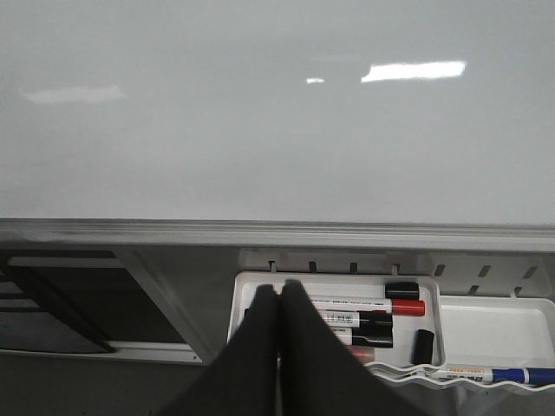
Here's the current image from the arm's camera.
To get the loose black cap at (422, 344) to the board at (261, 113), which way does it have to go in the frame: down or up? Up.
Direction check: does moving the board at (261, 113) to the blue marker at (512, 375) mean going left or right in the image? Right.
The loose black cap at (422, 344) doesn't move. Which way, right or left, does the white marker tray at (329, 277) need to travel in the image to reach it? Right.
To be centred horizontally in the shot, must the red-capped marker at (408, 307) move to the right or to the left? Left.
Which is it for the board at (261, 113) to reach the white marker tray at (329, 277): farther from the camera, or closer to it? Farther.
